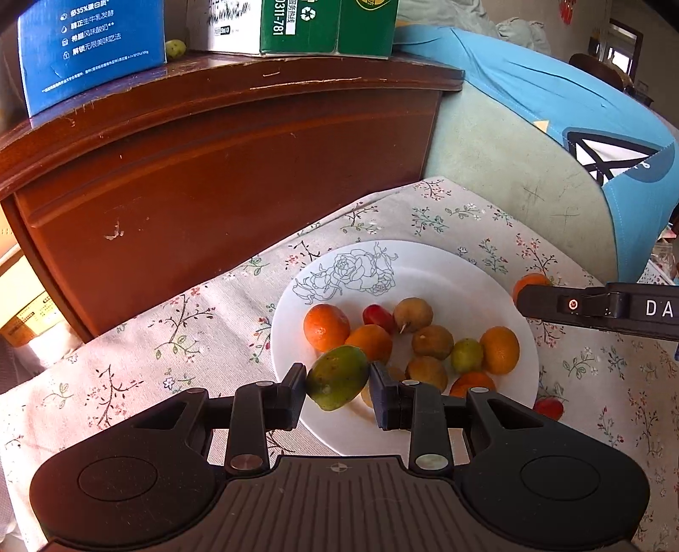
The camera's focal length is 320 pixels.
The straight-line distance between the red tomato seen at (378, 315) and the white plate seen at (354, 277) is 0.05 metres.
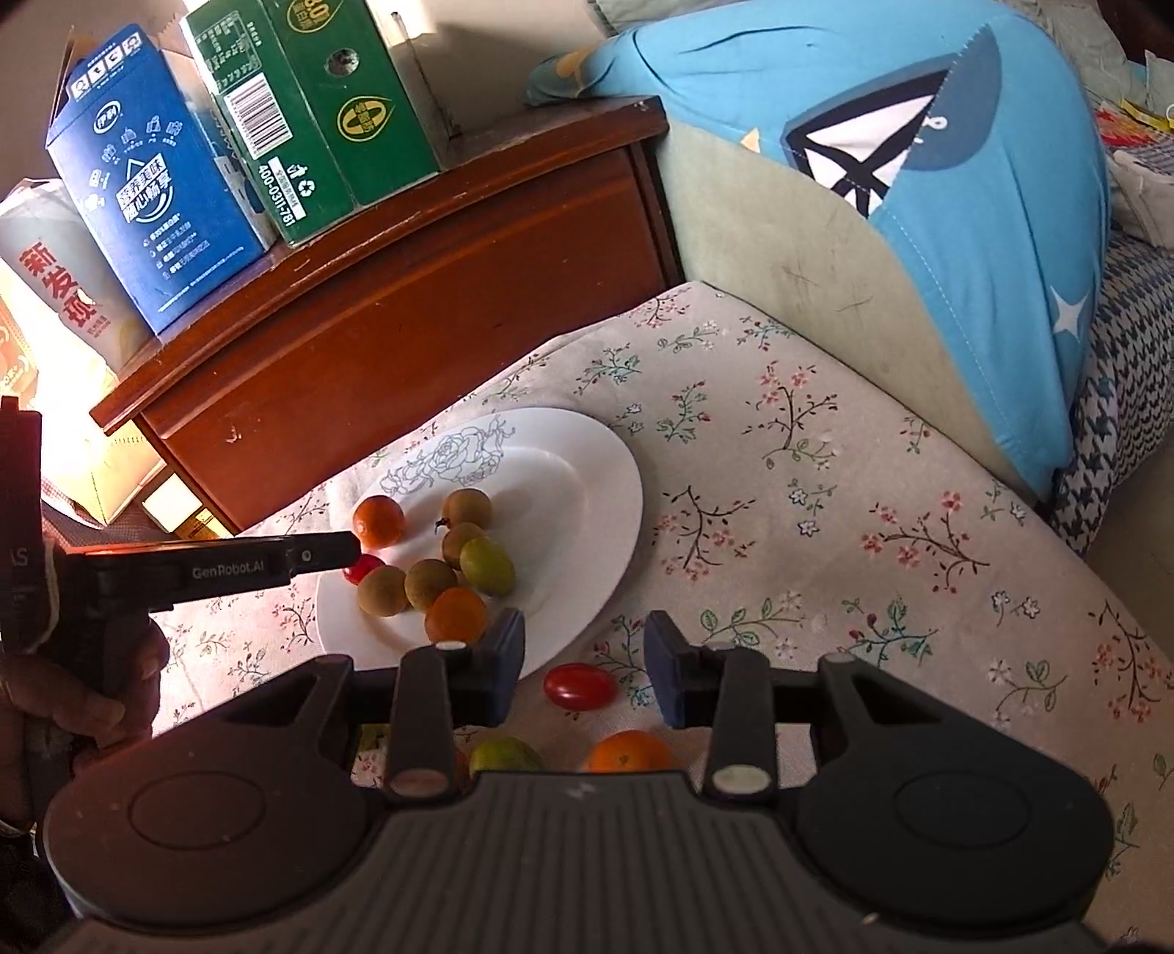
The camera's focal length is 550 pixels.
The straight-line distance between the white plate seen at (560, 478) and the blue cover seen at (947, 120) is 0.27 metres.
